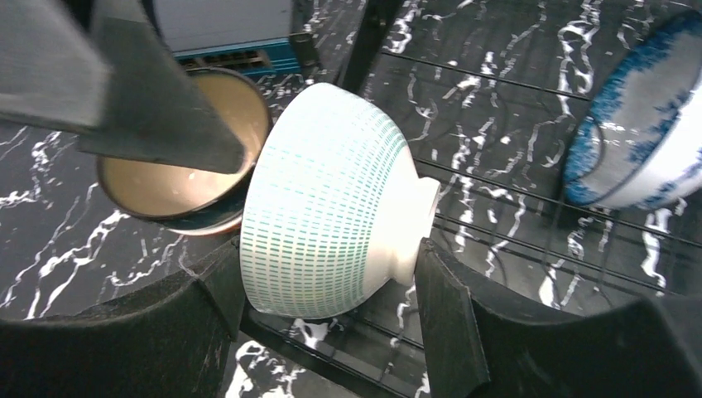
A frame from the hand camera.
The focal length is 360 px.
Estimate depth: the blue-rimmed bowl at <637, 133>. 25.2 centimetres.
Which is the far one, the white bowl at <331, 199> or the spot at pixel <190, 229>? The spot at pixel <190, 229>.
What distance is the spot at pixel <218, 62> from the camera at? 34.7 centimetres.
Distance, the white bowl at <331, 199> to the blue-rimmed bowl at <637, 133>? 25.0 centimetres.
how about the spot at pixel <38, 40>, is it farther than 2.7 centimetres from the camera Yes.
